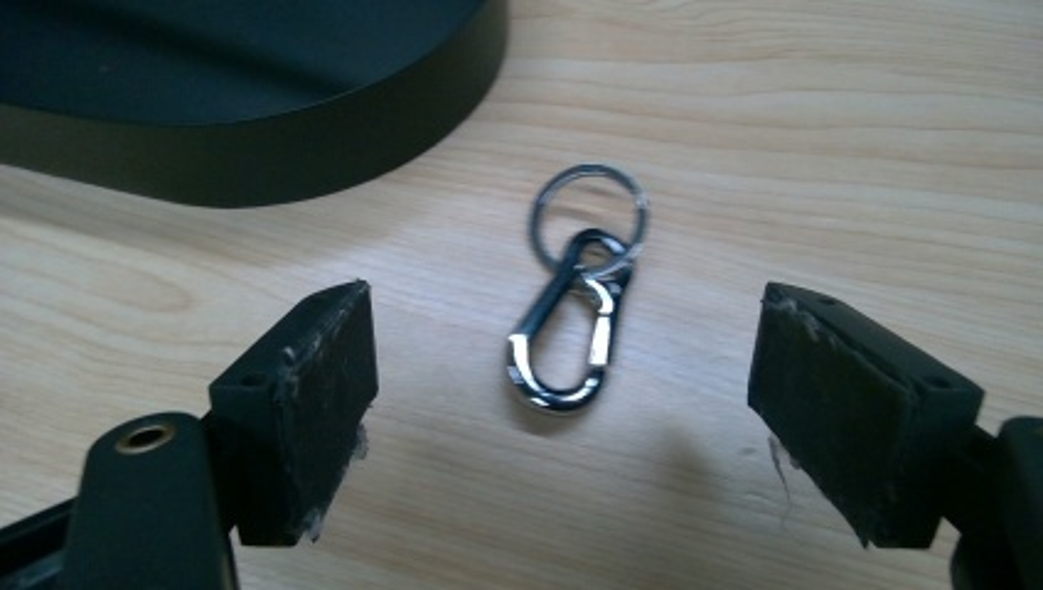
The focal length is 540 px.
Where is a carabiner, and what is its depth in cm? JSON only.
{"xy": [552, 399], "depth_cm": 11.7}
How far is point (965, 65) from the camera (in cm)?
17.8
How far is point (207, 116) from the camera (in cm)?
15.6
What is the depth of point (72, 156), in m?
0.134
